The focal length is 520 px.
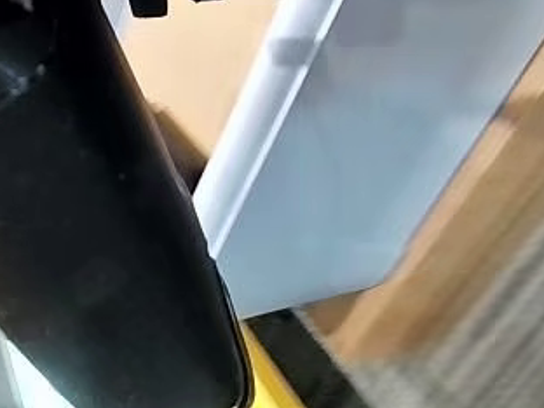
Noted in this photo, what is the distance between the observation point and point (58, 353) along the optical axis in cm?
7.4

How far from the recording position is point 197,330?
8.2 cm

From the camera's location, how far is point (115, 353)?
0.08 m

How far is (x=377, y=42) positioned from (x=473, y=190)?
0.25 m

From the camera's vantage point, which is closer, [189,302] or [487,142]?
[189,302]

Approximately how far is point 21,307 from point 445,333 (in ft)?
2.13

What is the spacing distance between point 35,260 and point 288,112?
246 millimetres

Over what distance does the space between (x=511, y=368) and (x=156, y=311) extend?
2.304 feet

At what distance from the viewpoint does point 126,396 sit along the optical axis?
0.274 ft

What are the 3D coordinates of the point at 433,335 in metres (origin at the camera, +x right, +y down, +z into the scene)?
(0.168, 0.139, 0.645)

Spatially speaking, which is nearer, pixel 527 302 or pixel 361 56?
pixel 361 56

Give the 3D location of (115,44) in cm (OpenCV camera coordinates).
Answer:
(-1.9, -2.0, 6.2)

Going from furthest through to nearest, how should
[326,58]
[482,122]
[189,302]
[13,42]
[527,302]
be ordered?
[527,302] → [482,122] → [326,58] → [189,302] → [13,42]

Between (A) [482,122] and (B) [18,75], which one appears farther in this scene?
(A) [482,122]

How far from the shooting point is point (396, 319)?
1.896 feet

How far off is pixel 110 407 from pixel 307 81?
236mm

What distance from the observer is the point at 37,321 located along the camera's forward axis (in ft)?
0.23

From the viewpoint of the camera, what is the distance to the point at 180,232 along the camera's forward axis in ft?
0.24

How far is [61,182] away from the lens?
58 millimetres

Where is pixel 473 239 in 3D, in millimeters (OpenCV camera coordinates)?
(186, 30, 565)

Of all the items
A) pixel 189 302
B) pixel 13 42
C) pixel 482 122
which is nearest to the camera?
pixel 13 42

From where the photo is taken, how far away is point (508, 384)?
2.299ft

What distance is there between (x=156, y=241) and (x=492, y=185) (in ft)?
1.67
